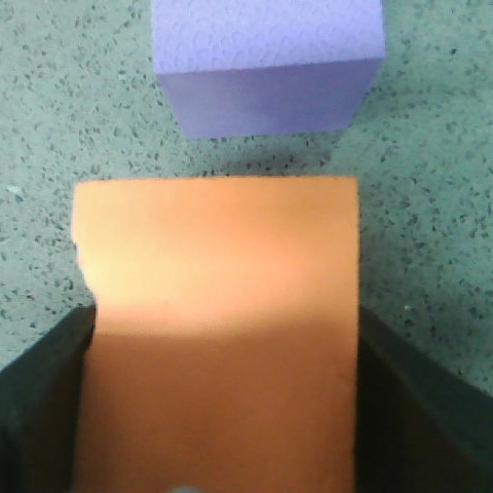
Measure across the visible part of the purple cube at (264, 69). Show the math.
True size ≈ 5.8 cm
Edge pixels: (154, 69), (377, 69)
Size in the image = 377 − 154 = 223 px
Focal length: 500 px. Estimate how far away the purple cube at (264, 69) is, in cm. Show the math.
Depth = focal length × true size ÷ size in the image = 500 × 5.8 ÷ 223 = 13.0 cm
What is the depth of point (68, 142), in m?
0.195
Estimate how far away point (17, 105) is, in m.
0.200
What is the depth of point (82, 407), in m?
0.097
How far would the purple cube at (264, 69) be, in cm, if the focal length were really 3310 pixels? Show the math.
Depth = focal length × true size ÷ size in the image = 3310 × 5.8 ÷ 223 = 86.1 cm
